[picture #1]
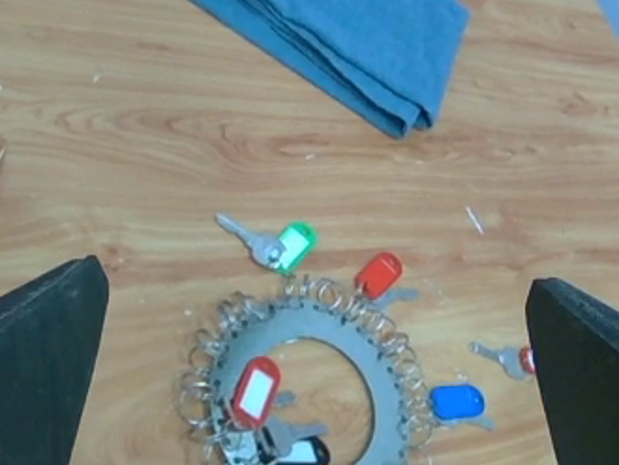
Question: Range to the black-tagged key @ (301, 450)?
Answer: It's roughly 43.7 centimetres from the lens.

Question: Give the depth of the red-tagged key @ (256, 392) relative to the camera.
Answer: Close to 43.5 centimetres.

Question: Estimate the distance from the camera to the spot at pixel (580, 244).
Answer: 67.0 centimetres.

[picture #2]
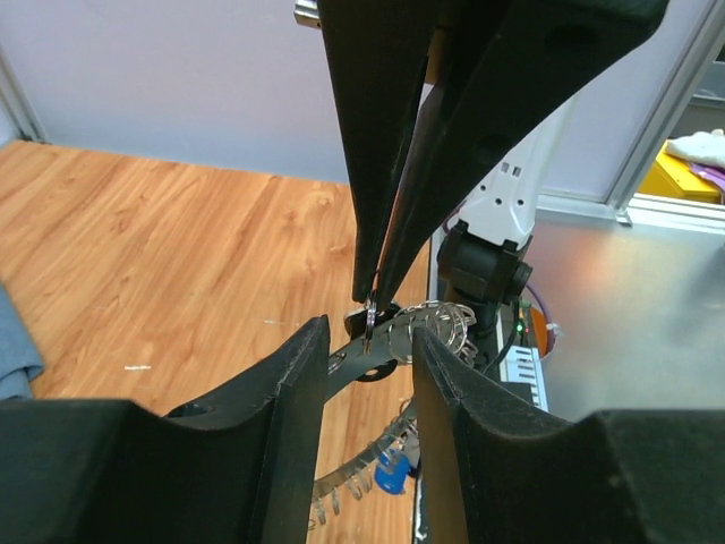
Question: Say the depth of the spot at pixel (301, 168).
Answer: The camera is 76.9 centimetres from the spot at pixel (301, 168).

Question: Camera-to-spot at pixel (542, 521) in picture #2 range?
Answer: I'd say 4.3 centimetres.

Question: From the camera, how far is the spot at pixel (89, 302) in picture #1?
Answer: 14.5 centimetres or so.

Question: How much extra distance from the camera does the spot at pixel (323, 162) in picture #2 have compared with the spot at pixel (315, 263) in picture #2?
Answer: Approximately 17.5 centimetres.

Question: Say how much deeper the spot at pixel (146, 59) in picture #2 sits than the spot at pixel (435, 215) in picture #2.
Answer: My estimate is 54.8 centimetres.

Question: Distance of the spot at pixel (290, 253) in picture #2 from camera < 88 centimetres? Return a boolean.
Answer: True

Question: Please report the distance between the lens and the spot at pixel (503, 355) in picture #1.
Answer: Approximately 55.8 centimetres.

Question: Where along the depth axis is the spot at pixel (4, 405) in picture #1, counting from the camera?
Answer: Maybe 10.7 centimetres.

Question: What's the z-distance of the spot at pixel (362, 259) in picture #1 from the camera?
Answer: Depth: 53.6 centimetres.

